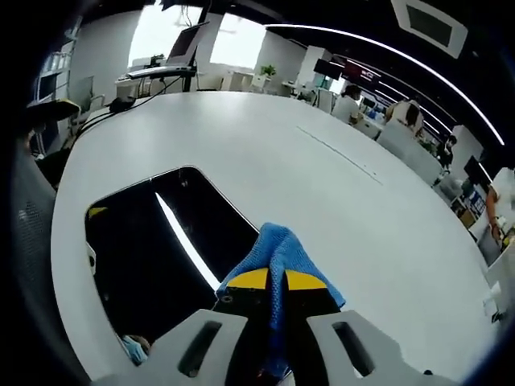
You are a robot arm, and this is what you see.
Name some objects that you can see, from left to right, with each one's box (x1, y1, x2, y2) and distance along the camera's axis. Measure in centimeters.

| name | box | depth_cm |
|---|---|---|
| green potted plant | [261, 64, 277, 76] | 343.6 |
| office chair | [263, 75, 282, 95] | 297.1 |
| black computer monitor | [314, 60, 343, 80] | 298.5 |
| office chair | [316, 88, 334, 113] | 185.8 |
| office chair | [377, 121, 414, 161] | 75.6 |

